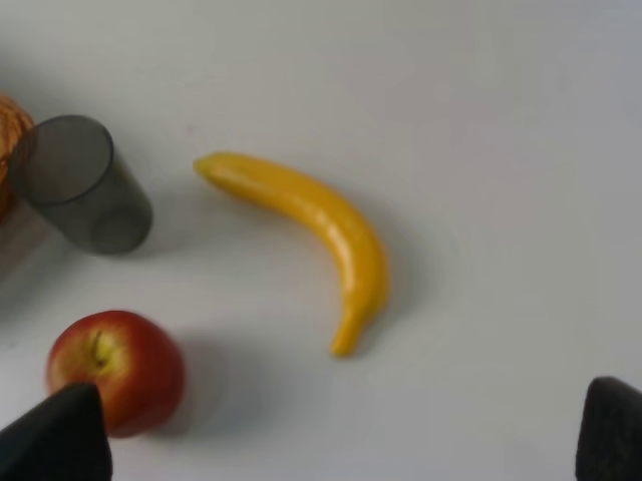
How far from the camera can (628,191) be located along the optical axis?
457mm

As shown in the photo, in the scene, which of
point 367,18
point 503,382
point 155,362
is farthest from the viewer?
point 367,18

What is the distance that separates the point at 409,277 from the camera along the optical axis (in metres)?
0.438

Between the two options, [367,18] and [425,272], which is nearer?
[425,272]

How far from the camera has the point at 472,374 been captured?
1.330 feet

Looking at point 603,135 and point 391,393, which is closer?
point 391,393

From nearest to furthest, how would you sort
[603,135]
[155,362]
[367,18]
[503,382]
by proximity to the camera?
[155,362], [503,382], [603,135], [367,18]

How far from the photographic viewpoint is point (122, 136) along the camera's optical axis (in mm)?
509

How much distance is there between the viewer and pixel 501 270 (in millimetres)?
436

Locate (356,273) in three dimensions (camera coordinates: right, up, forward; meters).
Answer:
(0.026, -0.019, 0.407)

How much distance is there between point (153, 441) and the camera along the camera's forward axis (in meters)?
0.401

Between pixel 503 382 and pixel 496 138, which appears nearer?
pixel 503 382

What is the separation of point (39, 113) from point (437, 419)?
0.410 metres

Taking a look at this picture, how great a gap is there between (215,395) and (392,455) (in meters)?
0.124

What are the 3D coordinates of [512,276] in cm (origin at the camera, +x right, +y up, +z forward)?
(13.8, -2.2, 43.3)

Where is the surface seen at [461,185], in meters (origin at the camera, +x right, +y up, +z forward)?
(0.111, 0.046, 0.468)

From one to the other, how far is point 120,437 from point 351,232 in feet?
0.638

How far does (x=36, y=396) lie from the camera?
0.420m

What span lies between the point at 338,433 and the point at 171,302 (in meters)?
0.153

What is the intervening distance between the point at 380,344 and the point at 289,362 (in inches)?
2.53

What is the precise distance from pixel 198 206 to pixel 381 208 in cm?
14.4

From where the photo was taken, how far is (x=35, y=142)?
0.403 m

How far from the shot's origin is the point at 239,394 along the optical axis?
1.347 ft
